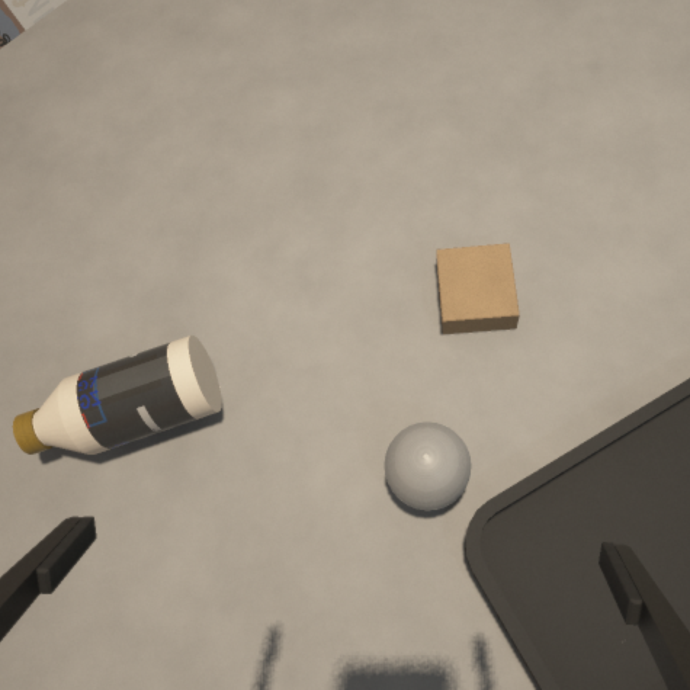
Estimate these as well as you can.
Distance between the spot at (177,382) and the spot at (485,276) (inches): 9.0
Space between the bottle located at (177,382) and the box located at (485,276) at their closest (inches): 6.8
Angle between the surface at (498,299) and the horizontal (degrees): 0
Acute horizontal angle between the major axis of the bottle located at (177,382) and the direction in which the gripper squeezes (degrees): 21
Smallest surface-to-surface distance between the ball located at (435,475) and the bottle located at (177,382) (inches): 4.9
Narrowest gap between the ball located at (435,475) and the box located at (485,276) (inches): 3.0
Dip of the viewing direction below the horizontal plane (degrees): 66
